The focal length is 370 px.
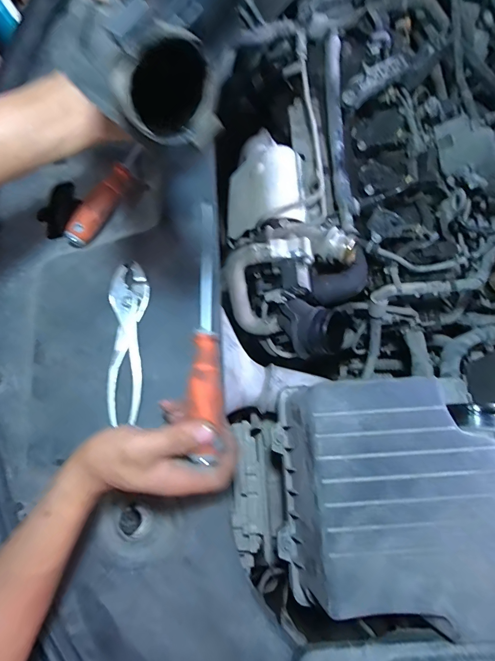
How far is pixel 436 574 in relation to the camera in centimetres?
31.9

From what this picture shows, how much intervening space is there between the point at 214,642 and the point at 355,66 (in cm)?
83.5

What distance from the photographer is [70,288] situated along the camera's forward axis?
1.437ft

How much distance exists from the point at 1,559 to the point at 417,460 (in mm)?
367

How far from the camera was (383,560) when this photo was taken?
0.319 m

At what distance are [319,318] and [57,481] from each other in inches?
14.22

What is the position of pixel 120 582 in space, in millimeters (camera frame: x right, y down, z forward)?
(-127, 253, 371)

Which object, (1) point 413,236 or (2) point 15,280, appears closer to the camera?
(2) point 15,280

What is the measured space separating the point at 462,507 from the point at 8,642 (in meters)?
0.389

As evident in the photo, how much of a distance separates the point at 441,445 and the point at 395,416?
0.048 meters

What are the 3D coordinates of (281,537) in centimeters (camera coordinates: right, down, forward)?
(4.0, 24.6, 44.0)

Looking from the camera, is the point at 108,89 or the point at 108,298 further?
the point at 108,298

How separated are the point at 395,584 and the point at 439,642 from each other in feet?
0.243

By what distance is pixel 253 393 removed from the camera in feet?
1.775

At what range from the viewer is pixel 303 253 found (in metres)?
0.521

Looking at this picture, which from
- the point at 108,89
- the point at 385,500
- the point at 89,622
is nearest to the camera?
the point at 108,89

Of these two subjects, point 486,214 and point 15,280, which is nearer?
point 15,280

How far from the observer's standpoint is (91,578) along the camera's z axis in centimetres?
37.5

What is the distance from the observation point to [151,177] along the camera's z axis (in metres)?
0.487

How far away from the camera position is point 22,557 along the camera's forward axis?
11.71 inches

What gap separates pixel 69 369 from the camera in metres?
0.411

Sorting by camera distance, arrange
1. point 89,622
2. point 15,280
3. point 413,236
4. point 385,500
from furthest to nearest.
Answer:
point 413,236 > point 15,280 > point 89,622 > point 385,500

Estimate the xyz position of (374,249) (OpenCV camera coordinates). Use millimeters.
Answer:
(196, -125, 571)
